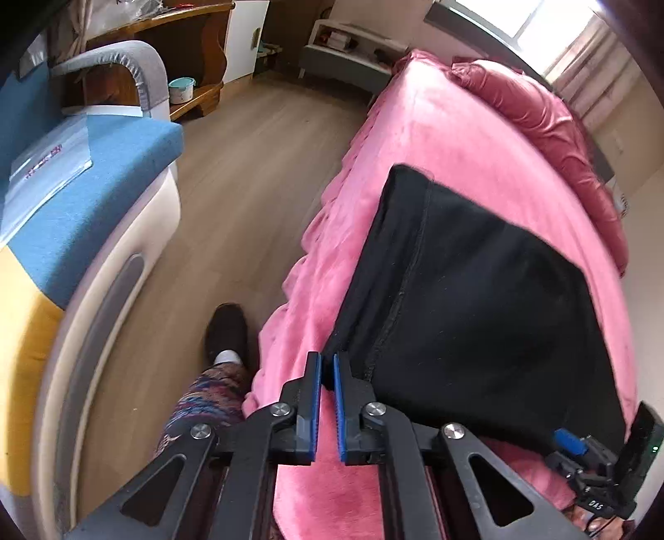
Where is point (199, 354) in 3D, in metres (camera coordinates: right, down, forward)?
(-0.287, 0.148, 0.519)

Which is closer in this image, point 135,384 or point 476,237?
point 476,237

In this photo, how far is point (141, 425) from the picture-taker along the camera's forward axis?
405 mm

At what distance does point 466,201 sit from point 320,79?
1601 mm

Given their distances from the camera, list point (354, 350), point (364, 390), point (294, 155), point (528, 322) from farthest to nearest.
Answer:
point (294, 155) > point (528, 322) > point (354, 350) > point (364, 390)

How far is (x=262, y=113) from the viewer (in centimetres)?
93.2

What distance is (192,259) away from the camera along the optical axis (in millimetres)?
601

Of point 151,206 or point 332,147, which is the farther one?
point 332,147

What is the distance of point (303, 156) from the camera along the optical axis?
0.869 m

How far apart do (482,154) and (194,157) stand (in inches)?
34.20

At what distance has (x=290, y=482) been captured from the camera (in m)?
0.110

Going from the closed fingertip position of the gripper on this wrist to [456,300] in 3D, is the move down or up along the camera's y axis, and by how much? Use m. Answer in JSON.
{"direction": "up", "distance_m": 0.027}

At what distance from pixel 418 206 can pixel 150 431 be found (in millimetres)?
641

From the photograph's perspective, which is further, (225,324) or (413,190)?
(225,324)

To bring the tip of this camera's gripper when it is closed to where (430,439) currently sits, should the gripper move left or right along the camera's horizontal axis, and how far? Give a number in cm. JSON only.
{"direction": "right", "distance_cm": 3.2}

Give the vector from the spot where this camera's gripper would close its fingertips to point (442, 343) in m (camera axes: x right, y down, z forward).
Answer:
(0.070, -0.003, 0.009)

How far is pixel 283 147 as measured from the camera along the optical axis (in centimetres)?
86.3

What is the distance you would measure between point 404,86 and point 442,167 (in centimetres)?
34.2

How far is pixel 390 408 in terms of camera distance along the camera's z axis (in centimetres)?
7.4

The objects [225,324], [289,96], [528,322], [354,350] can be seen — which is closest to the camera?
[354,350]

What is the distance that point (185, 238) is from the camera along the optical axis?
2.024ft

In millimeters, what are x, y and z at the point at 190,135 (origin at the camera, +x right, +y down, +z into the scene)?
(-533, -609, 773)

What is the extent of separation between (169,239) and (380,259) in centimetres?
53.5

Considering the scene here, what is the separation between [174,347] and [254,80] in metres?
1.453

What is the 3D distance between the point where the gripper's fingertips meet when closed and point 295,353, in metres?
0.037

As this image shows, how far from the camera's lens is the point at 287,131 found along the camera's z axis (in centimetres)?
91.3

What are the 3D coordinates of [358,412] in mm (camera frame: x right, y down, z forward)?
(11, 40, 76)
